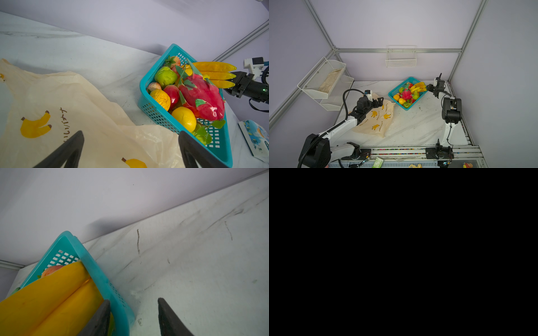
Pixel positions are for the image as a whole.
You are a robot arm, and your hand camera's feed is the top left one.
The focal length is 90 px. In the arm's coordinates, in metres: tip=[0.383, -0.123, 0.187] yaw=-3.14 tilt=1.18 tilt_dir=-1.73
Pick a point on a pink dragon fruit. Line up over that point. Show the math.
Pink dragon fruit: at (204, 96)
Going straight down, the gripper lands at: (103, 153)
Offset right in the picture ≈ 0.222 m
Offset up in the picture ≈ 0.113 m
Picture right, in the arm's axes = (cos(yaw), sin(yaw)) = (cos(-3.14), sin(-3.14)) = (-1.000, -0.002)
Picture up, in the arm's axes = (-sin(yaw), cos(yaw)) = (0.002, -1.000)
Move = offset right × picture right + offset up × picture up = 0.222 × (-1.000, -0.002) + 0.113 × (0.002, -1.000) = (-0.222, -0.113) m
Target = tip + move = (0.383, -0.123) + (-0.222, -0.113) = (0.161, -0.236) m
Distance to move = √((-0.222)² + (-0.113)²) = 0.249 m
Lined up already (within 0.02 m)? 0.249 ≥ 0.02, so no
